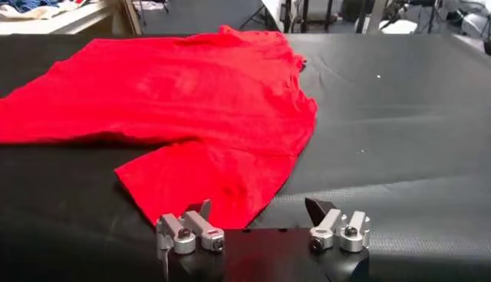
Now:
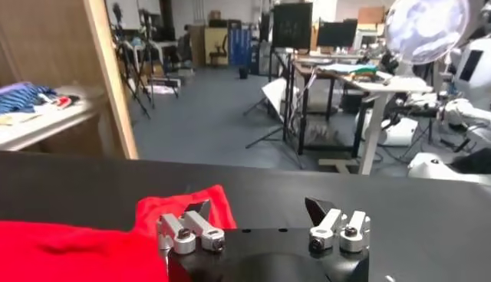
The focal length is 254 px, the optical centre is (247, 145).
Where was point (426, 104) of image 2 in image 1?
out of view
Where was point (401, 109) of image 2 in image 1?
[401, 2]
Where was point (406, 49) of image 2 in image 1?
out of view
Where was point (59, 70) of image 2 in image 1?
out of view
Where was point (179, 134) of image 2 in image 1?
hidden
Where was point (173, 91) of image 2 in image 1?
[162, 6]
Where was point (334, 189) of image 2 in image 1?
[342, 40]
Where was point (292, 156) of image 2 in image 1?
hidden
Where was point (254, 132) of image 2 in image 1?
hidden
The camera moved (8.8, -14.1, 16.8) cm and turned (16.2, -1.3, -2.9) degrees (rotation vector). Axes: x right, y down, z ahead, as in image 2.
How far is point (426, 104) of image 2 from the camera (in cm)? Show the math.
Match in image 1: out of view, so can't triangulate
Estimated depth: about 121.7 cm
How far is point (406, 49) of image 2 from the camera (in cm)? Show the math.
Match in image 1: out of view, so can't triangulate
Estimated depth: about 122.0 cm
